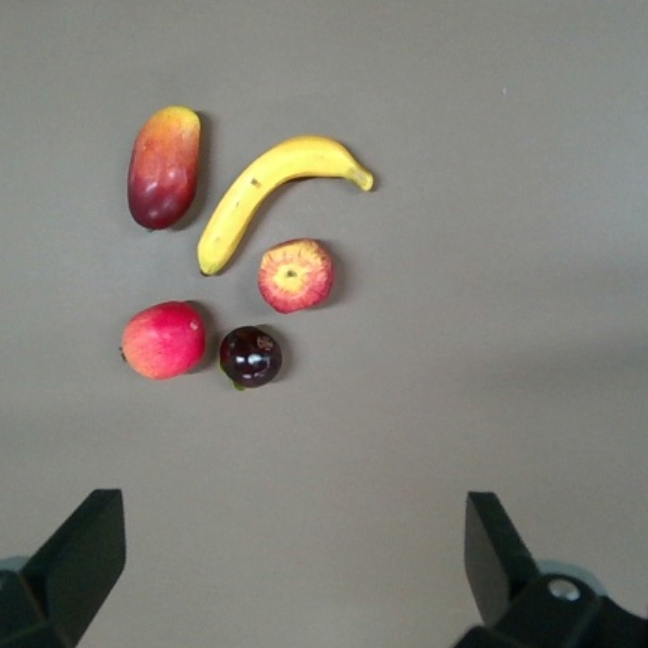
Prompt: What is the projected distance from the fingertips to the rosy red fruit at (165, 340) along the approach direction?
(A) 21.2 centimeters (B) 11.7 centimeters (C) 38.4 centimeters (D) 69.5 centimeters
Response: (C)

Prompt: Going 95 centimeters along the direction the fingers point: short of the banana at (307, 154) still?
(A) Yes (B) No
Response: (B)

Prompt: Could you work out how far sideways the hand has to go to line up with the rosy red fruit at (165, 340)?
(A) 14.7 centimeters to the left (B) 14.7 centimeters to the right
Response: (A)

